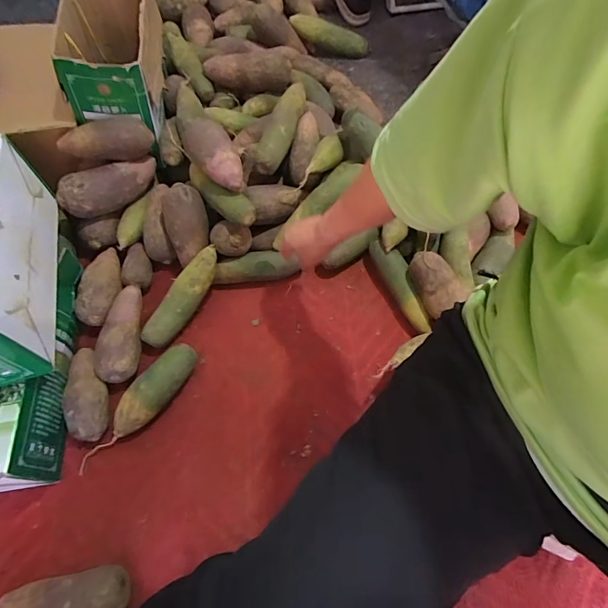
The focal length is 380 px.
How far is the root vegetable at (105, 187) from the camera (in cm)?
71.9
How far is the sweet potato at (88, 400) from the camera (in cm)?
63.0
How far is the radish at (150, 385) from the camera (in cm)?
63.4
